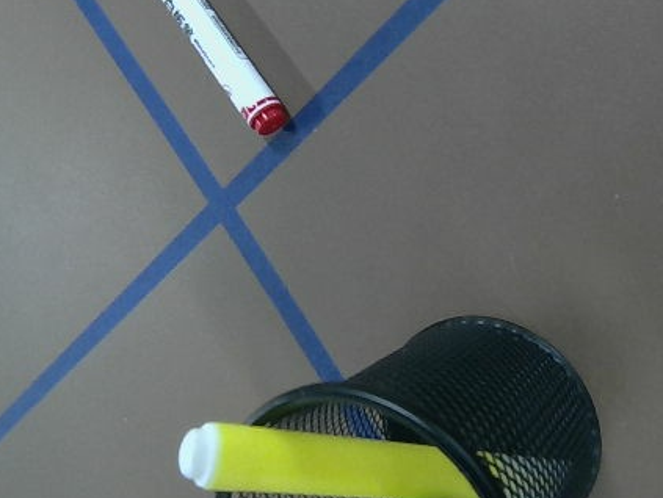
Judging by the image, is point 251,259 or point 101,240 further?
point 101,240

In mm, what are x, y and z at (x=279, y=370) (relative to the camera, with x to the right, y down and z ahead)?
(-22, 51, 310)

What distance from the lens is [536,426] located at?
209 millimetres

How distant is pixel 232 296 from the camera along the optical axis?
31.8cm

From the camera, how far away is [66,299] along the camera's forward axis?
375 millimetres

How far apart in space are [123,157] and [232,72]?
8.4cm

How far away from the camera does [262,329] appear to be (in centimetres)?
31.2

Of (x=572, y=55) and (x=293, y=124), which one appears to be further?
(x=293, y=124)

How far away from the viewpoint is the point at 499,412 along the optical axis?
0.198 meters

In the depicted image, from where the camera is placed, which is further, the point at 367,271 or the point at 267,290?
the point at 267,290

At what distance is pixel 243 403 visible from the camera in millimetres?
322

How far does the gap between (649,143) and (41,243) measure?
0.296m

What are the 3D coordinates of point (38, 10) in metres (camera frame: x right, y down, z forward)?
(-0.143, -0.117, 0.358)

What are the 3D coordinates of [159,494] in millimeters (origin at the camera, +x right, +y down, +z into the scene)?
(-83, 119, 358)

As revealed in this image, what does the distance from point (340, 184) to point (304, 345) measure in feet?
0.228

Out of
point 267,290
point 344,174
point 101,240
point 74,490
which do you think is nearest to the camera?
point 344,174

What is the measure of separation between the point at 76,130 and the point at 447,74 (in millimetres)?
194

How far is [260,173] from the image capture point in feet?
0.990

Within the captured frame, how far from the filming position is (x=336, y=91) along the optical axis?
278 millimetres

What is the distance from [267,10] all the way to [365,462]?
0.610 ft

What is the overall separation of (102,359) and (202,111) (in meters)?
0.139

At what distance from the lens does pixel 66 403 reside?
0.386 meters

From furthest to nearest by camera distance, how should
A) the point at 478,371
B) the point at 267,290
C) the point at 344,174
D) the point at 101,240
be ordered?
the point at 101,240, the point at 267,290, the point at 344,174, the point at 478,371
